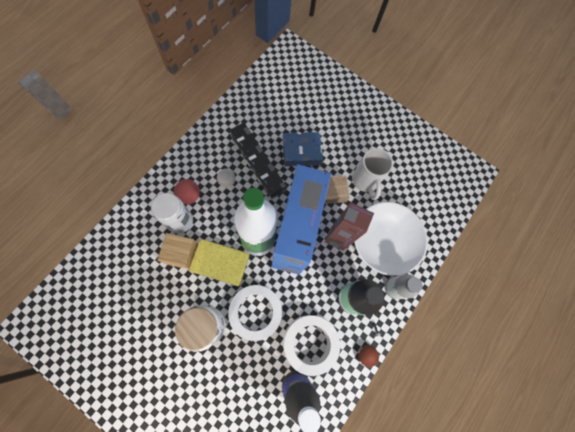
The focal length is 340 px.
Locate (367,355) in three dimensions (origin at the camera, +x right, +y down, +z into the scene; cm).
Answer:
(16.4, 28.3, 68.6)

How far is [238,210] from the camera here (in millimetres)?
586

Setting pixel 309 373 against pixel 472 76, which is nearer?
pixel 309 373

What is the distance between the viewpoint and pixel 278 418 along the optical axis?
2.236 feet

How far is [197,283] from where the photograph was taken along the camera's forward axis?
74.3 centimetres

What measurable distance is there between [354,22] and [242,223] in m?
1.872

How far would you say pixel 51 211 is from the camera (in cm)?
157.2

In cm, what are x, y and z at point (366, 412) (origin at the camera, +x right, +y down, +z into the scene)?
(33.3, 83.1, 142.4)

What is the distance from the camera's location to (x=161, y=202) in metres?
0.666

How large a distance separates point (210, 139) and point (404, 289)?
1.860 ft

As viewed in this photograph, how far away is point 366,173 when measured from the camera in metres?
0.744

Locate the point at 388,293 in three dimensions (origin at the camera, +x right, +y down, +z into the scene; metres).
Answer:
(0.225, 0.173, 0.751)

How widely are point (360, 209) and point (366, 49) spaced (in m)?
1.652

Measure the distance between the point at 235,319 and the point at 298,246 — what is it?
0.246 metres

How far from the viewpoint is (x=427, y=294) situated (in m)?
1.574

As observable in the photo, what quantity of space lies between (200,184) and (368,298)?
0.464m

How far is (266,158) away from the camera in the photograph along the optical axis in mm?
788

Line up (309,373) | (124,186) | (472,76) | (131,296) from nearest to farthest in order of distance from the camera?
1. (309,373)
2. (131,296)
3. (124,186)
4. (472,76)

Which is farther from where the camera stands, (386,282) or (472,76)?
(472,76)

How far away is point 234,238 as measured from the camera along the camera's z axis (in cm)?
77.5

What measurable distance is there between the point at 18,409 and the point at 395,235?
5.314 ft

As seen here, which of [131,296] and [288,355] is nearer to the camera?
[288,355]

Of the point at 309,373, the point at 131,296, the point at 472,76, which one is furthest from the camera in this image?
the point at 472,76
